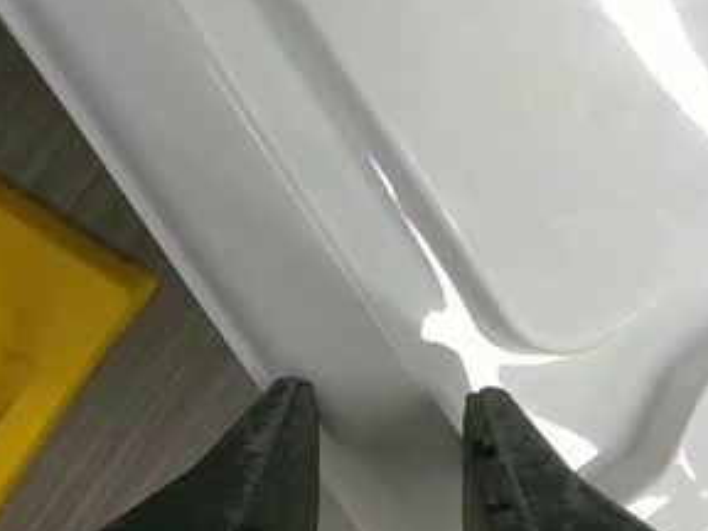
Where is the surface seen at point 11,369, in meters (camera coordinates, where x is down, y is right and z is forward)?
(0.028, -0.091, 0.286)

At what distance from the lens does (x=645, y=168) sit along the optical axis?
190mm

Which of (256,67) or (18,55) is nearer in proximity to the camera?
(256,67)

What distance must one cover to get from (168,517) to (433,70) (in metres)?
0.11

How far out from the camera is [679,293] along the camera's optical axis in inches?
7.53

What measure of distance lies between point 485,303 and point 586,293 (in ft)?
0.06

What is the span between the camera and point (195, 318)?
0.30 metres

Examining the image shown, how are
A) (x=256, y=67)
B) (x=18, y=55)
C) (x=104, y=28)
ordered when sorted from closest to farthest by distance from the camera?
(x=104, y=28) < (x=256, y=67) < (x=18, y=55)

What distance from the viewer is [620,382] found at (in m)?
0.19

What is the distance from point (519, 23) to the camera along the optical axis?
0.609 feet

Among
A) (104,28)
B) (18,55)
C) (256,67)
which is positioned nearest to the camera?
(104,28)

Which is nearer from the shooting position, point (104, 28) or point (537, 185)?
point (104, 28)

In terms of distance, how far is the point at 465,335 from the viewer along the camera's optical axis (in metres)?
0.18

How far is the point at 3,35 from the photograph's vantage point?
0.29m

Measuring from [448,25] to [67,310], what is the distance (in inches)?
5.85

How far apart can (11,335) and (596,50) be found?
17.5 cm

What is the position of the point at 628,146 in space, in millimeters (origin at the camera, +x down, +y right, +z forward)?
(-21, 49, 189)

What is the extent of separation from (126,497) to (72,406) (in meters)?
0.03

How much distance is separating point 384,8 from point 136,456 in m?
0.17

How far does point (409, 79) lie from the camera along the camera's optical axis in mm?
183

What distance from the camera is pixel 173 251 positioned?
15.5 centimetres

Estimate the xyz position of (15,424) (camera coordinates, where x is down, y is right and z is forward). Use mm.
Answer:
(43, -90, 288)
